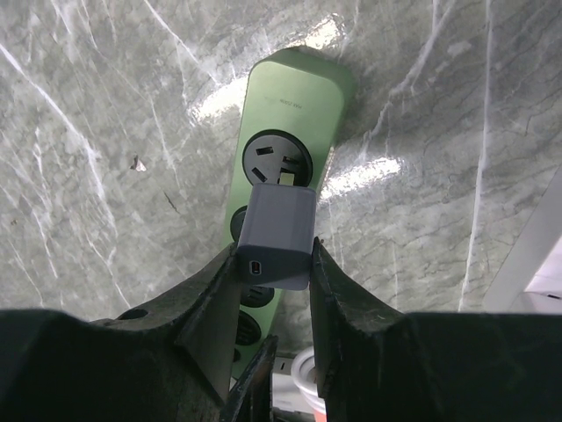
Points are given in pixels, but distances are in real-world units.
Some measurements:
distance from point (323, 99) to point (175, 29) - 9.8 centimeters
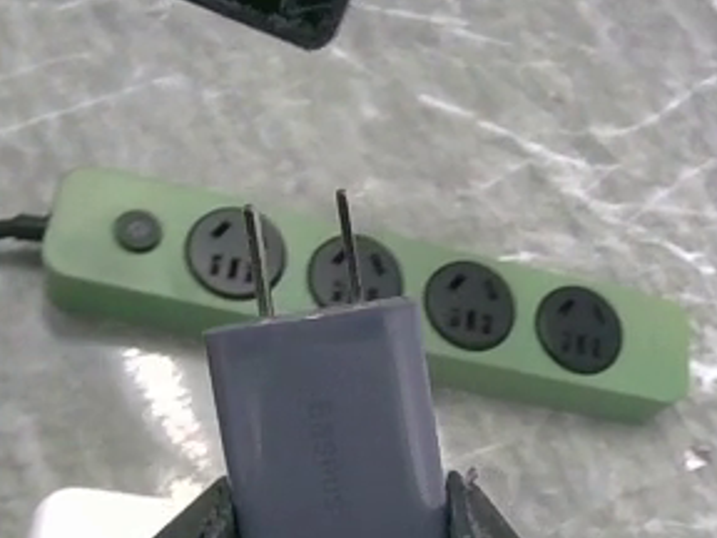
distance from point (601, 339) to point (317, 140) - 14.5 centimeters
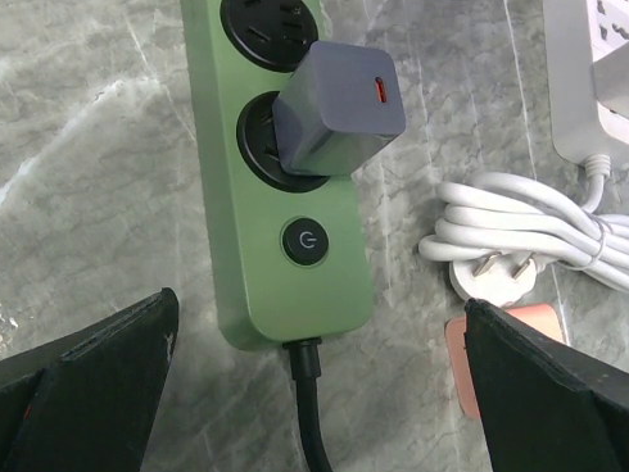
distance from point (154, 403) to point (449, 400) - 12.7 centimeters
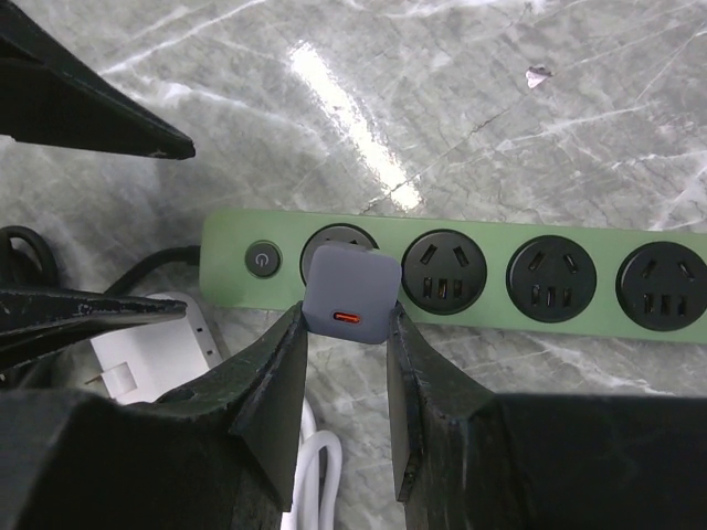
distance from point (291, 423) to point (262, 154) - 16.0 centimeters
